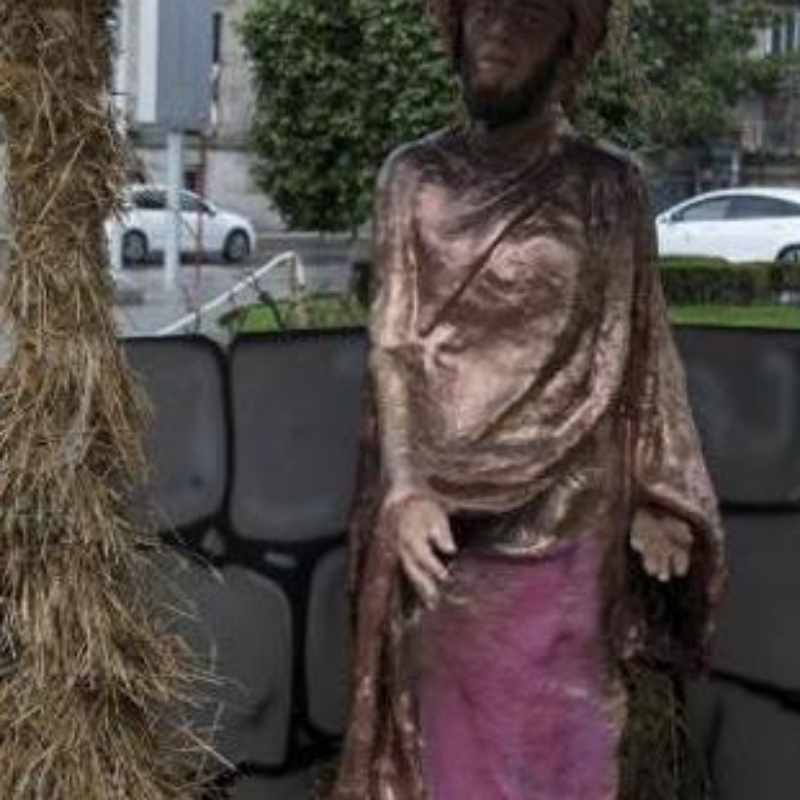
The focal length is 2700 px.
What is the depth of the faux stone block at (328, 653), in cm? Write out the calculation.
Edges: (331, 548), (330, 737)
Real size: about 36.4 cm
Size in pixels = sqrt((331 - 330)^2 + (737 - 548)^2) = 189 px
Depth = focal length * real size / size in pixels = 2700 * 36.4 / 189 = 520.0 cm
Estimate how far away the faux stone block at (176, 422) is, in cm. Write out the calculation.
Edges: (172, 335), (197, 527)
Real size: about 37.0 cm
Size in pixels = sqrt((197 - 172)^2 + (527 - 335)^2) = 194 px
Depth = focal length * real size / size in pixels = 2700 * 37.0 / 194 = 514.9 cm
